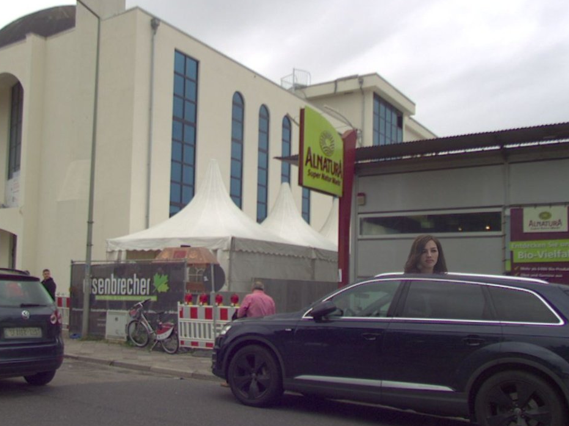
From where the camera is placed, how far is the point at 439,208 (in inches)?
640

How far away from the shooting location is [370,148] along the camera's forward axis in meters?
15.7

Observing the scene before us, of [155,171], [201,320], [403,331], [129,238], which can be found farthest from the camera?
[155,171]

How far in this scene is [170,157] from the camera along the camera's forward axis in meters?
24.6

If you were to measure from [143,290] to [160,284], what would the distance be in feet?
1.58

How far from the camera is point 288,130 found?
111 ft

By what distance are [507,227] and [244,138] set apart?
54.0ft

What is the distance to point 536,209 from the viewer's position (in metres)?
15.1

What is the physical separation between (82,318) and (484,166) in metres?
11.4

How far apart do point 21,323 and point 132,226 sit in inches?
634

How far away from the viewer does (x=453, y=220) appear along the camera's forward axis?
16.1 m

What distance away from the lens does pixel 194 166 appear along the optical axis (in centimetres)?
2610

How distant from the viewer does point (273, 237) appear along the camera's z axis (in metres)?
20.1

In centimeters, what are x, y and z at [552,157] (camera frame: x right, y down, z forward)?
(601, -121, 1520)

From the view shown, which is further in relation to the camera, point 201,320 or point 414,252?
point 414,252

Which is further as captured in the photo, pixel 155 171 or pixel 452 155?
pixel 155 171

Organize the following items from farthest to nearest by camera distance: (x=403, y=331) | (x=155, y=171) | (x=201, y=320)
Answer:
1. (x=155, y=171)
2. (x=201, y=320)
3. (x=403, y=331)

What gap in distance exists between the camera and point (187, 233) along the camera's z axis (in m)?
18.5

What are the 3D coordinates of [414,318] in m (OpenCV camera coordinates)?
(1.36, 1.11, 6.84)

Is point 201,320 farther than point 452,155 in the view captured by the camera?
No

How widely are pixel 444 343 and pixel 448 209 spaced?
1007 cm

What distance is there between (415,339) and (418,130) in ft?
162

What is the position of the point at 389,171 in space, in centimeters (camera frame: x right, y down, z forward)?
(272, -106, 1699)
